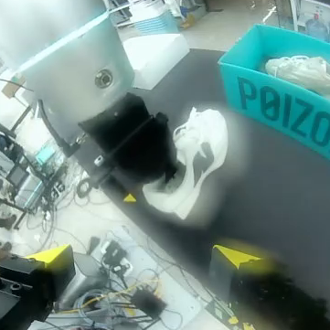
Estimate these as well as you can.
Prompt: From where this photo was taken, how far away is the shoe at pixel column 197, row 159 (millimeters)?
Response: 398

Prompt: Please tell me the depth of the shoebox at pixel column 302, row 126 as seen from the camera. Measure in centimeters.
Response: 35

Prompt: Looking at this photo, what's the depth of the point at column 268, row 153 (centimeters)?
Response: 41

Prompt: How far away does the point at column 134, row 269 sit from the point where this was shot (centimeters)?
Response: 102

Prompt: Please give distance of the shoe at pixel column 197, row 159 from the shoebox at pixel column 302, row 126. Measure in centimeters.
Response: 26

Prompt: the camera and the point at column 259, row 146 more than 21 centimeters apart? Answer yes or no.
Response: Yes.

